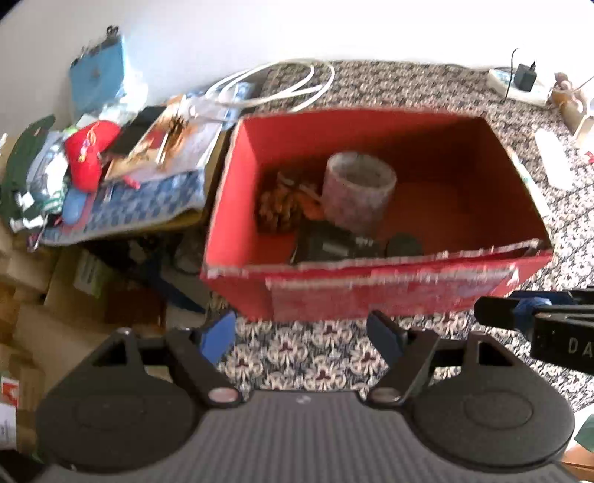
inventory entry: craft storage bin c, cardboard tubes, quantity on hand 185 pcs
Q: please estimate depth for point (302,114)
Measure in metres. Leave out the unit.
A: 0.278
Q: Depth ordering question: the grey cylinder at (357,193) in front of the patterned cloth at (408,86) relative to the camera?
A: Yes.
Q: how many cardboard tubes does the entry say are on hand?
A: the entry lists 185 pcs on hand.
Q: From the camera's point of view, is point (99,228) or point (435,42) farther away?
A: point (435,42)
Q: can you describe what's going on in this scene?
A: an open box with a few things inside sits on a surface covered in patterned fabric, with black gripper parts in the foreground. to the left there's a cluttered smaller table piled with cloth and papers, with cardboard boxes below it. a white cable loops behind the box and a power strip sits off to the right.
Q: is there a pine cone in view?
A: yes, there's one
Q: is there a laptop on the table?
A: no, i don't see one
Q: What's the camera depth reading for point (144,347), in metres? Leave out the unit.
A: 0.082
